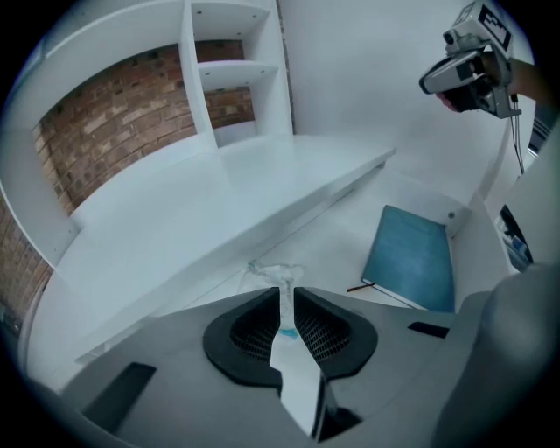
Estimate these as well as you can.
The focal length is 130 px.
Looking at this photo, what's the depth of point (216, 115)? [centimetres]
47.9

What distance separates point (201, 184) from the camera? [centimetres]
17.4

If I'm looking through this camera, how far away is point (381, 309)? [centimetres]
6.0

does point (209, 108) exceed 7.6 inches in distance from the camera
Yes.

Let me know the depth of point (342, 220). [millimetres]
291

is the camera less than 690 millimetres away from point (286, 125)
Yes.

